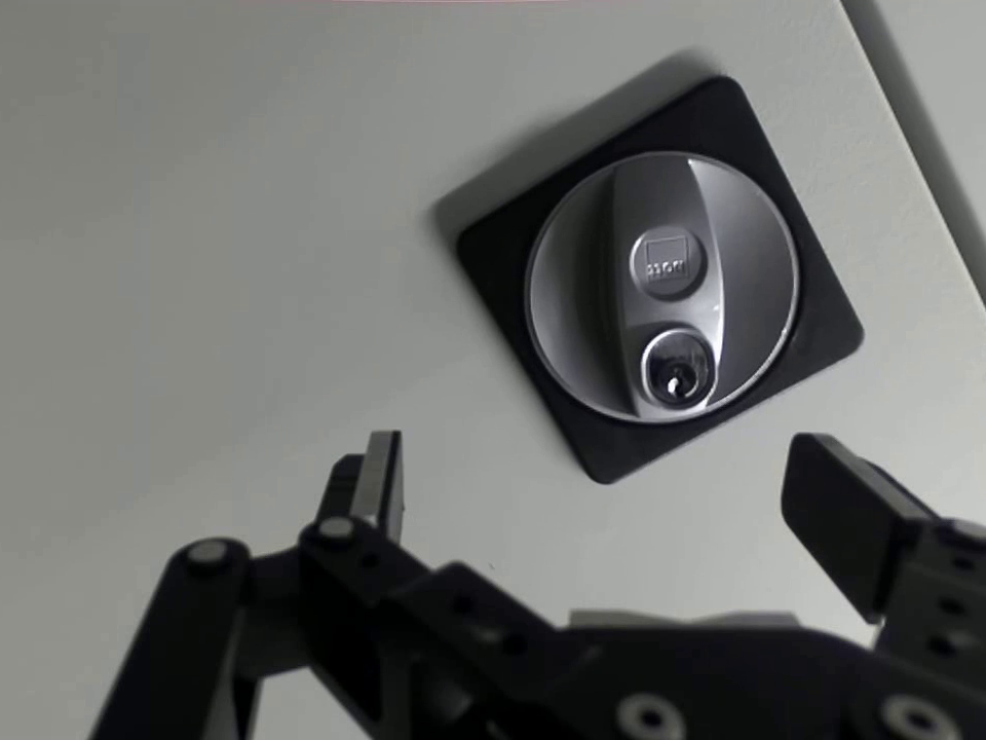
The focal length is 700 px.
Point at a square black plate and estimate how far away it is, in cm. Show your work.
Pixel: (706, 124)
Edges: (518, 358), (799, 206)
Span in pixels = √((799 - 518)² + (358 - 206)²) = 319 px
Physical span ≈ 8.6 cm
Depth = focal length × physical span / span in pixels = 700 × 8.6 / 319 = 18.9 cm
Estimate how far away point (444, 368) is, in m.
0.20
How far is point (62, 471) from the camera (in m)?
0.21
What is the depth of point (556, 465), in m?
0.21
